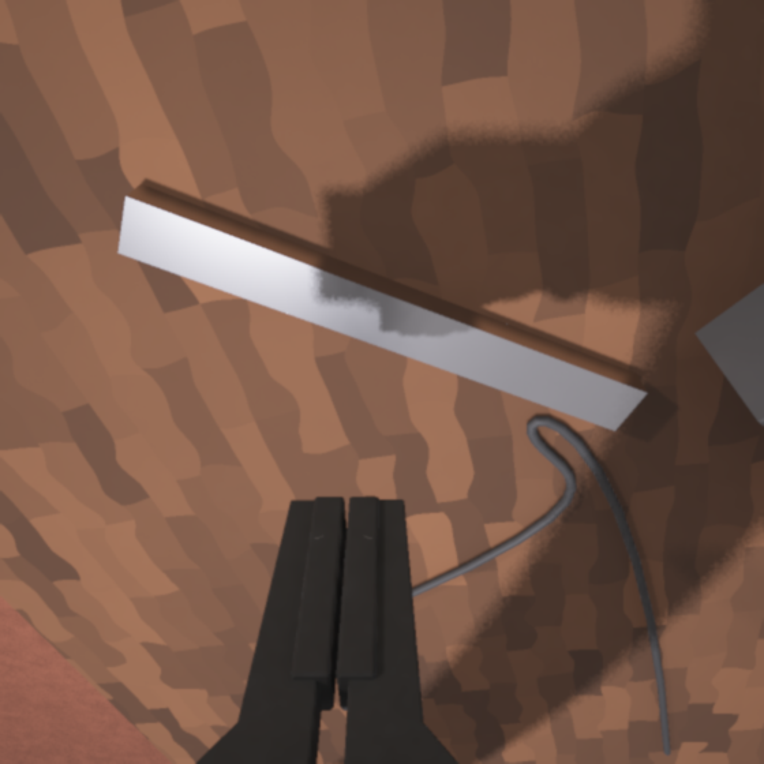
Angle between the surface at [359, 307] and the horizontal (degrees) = 0
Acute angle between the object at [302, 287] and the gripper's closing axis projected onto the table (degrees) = 23
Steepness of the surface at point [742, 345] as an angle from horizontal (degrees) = 90
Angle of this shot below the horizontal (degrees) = 53
